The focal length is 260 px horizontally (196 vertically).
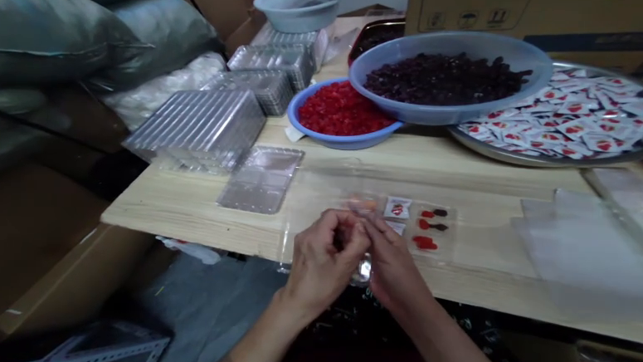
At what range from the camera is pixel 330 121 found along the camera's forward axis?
0.526 meters

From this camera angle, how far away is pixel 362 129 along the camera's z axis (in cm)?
51.3

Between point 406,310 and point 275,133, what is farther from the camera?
point 275,133

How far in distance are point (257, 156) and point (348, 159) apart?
0.664 ft

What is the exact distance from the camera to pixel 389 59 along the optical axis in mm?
502

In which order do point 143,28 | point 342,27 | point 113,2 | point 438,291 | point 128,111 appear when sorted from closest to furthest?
point 438,291 → point 113,2 → point 143,28 → point 128,111 → point 342,27

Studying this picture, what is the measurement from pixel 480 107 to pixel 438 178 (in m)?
0.180

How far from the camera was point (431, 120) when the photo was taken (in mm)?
441

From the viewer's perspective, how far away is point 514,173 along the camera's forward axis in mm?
494

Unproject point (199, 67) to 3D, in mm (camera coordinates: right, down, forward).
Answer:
(-438, -542, 877)

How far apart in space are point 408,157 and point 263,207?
323 mm

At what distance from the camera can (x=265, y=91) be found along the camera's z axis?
0.593 meters

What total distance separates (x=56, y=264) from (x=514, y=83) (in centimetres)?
121.1

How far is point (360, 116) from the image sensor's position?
1.688 ft

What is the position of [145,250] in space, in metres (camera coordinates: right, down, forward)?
(-0.677, 0.348, 1.040)

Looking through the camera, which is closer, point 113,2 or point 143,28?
point 113,2

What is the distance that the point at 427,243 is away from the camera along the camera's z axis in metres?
0.416

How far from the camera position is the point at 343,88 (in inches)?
21.47

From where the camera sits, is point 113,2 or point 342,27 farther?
point 342,27

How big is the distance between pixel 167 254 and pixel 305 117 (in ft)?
3.542

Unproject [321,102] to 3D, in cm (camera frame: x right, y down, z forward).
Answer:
(0.0, -22.6, 54.1)

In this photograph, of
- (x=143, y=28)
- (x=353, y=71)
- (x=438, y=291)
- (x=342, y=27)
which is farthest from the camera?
(x=342, y=27)

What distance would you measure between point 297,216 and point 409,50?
495 millimetres
